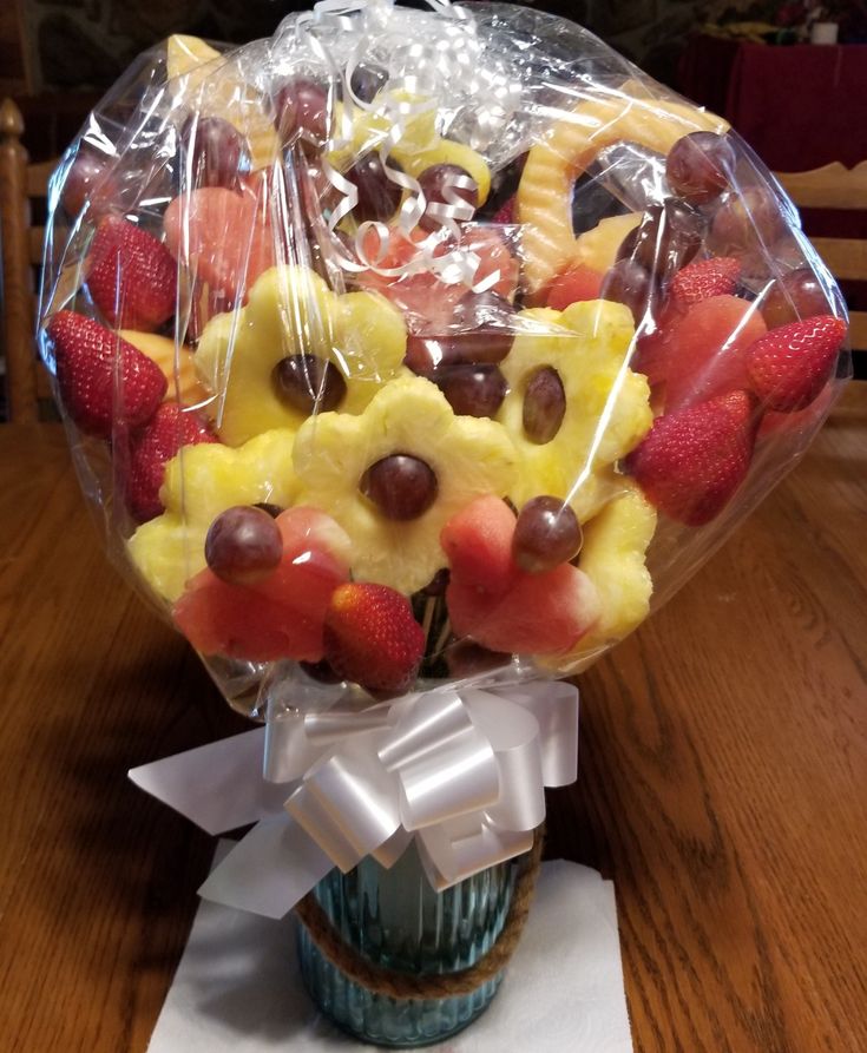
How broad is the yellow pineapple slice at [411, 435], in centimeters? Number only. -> 7.6
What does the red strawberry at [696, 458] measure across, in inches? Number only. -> 1.7
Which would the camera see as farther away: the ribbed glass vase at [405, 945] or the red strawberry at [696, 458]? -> ribbed glass vase
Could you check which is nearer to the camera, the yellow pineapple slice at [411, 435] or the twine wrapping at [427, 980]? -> yellow pineapple slice
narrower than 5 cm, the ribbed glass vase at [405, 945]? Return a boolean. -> false
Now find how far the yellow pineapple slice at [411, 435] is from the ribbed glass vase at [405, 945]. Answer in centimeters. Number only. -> 25.7
